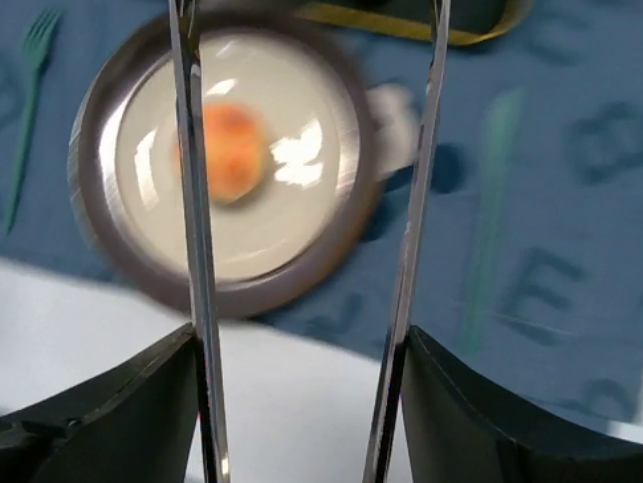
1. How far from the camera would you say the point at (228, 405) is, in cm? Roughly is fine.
37
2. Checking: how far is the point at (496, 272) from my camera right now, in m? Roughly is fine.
0.35
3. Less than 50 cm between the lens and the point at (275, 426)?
yes
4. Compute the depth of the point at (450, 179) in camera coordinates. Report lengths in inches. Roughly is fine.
14
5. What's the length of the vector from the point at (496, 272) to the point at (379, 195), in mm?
95
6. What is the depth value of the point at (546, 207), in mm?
345
